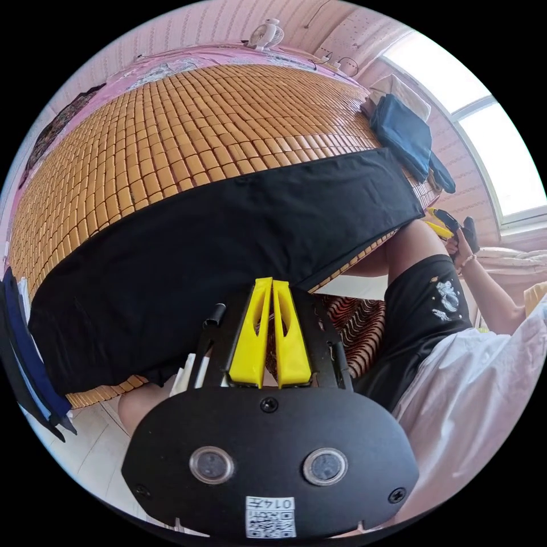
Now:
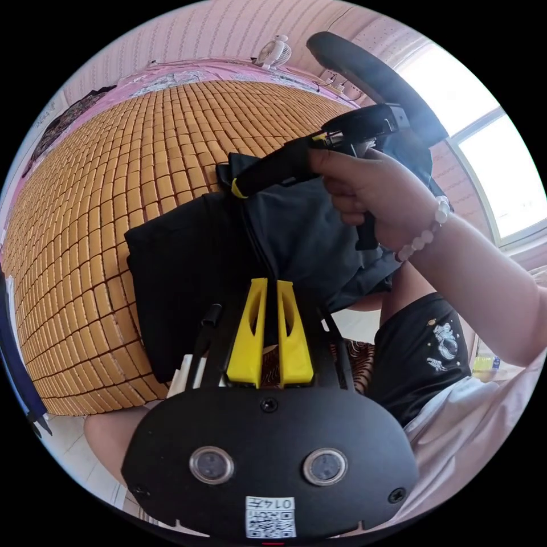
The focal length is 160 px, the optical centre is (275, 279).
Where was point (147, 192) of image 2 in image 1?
[177, 170]
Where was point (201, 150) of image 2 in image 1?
[220, 131]
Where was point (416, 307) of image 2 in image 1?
[419, 267]
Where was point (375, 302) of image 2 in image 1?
[382, 267]
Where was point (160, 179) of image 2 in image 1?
[189, 158]
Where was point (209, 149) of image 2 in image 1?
[227, 130]
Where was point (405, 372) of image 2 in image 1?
[413, 322]
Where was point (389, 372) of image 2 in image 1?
[399, 323]
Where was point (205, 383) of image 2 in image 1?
on the gripper
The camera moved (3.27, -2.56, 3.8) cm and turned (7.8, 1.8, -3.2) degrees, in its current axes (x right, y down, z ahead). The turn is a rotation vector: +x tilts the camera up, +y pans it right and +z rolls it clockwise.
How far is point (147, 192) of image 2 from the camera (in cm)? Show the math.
Same point in image 1: (177, 170)
Lens distortion: too large to triangulate
Estimated depth ≈ 15.9 cm
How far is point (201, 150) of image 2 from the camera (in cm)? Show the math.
Same point in image 1: (220, 131)
Lens distortion: too large to triangulate
Estimated depth ≈ 19.9 cm
